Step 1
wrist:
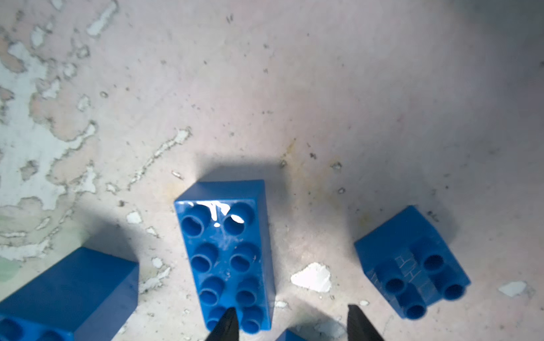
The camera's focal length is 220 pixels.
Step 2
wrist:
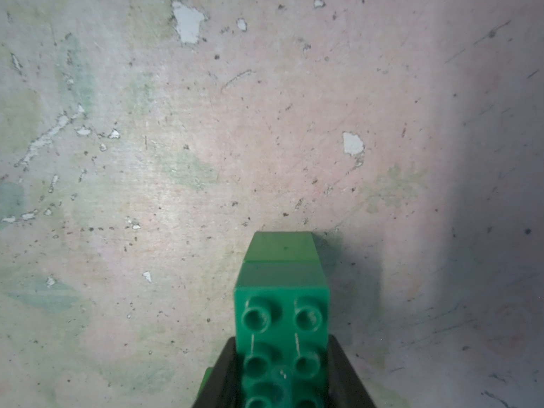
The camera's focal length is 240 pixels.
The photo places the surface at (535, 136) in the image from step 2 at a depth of 5 inches.
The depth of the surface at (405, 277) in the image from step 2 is 5 inches.
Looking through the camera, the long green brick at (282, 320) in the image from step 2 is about 3 inches away.
